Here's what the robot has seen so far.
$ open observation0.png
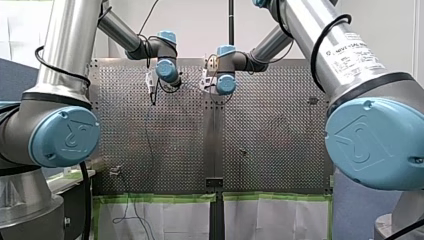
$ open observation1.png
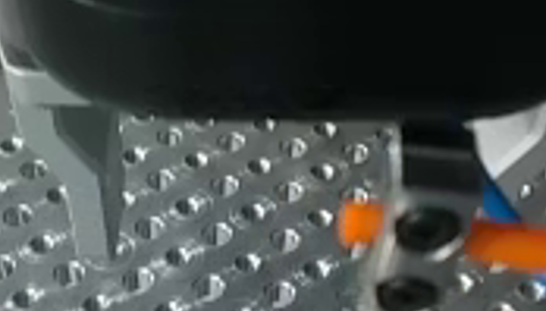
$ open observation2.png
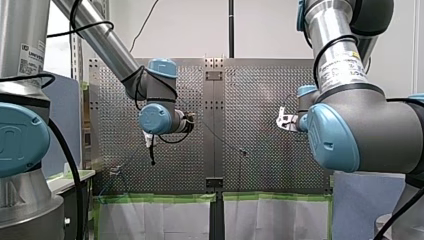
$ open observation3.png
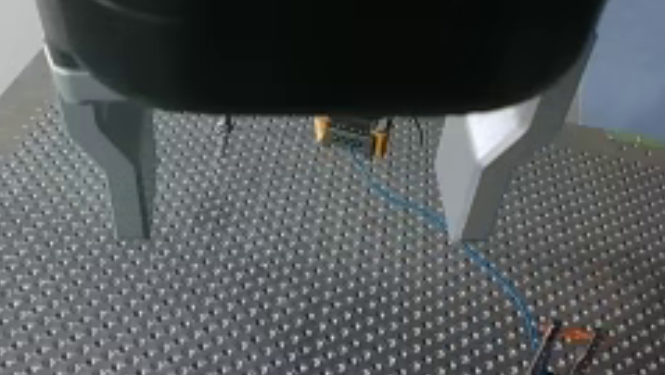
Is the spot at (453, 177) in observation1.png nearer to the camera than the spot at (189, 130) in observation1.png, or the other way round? The spot at (453, 177) in observation1.png
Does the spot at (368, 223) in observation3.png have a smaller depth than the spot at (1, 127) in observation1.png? No
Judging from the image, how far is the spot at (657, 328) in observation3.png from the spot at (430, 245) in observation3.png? About 211 millimeters
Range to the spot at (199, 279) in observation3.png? About 737 millimeters
